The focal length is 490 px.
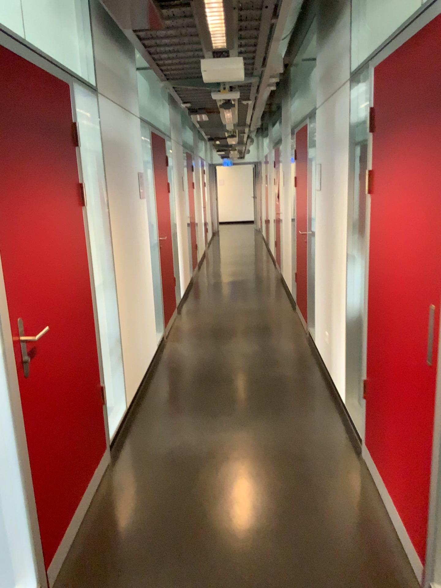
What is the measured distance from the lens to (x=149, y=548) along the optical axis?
2.20 metres

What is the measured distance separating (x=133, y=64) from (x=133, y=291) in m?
1.80

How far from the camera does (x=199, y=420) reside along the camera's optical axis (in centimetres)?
337

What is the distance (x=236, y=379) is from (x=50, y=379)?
7.18ft

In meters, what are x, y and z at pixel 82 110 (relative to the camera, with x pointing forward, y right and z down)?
(2.78, -0.78, -1.01)

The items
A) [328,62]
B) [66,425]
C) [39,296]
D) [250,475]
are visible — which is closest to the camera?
[39,296]

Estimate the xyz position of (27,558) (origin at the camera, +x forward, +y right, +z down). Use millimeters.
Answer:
(1849, -729, 1027)

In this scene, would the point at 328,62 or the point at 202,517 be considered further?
the point at 328,62

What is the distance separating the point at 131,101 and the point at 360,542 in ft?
10.9

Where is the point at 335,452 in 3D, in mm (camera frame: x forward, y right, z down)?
(2900, 689, 982)

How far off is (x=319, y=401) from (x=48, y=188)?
2435 mm

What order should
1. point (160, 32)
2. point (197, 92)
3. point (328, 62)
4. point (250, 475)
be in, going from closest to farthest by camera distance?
1. point (160, 32)
2. point (250, 475)
3. point (328, 62)
4. point (197, 92)

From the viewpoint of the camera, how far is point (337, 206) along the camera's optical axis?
3303 mm

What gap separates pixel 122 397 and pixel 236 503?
3.95 ft

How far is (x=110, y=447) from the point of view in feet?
9.80

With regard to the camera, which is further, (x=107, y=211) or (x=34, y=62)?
(x=107, y=211)

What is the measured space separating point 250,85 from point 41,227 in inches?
88.0

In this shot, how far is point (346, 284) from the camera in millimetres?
3131

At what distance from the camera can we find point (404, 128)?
1.93 meters

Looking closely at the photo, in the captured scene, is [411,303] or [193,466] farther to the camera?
[193,466]

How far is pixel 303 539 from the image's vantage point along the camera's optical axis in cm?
221

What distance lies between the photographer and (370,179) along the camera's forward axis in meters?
2.43

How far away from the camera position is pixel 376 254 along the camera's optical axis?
92.4 inches
